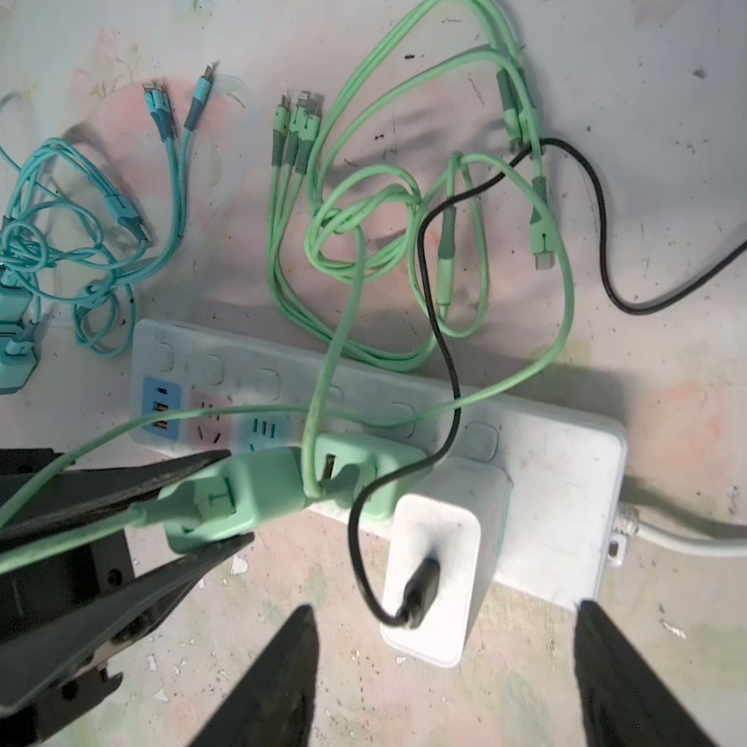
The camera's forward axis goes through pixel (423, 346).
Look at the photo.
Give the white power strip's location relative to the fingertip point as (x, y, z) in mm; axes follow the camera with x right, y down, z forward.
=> (53, -19, 94)
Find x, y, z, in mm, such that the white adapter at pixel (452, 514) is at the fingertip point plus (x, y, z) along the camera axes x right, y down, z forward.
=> (5, -7, 52)
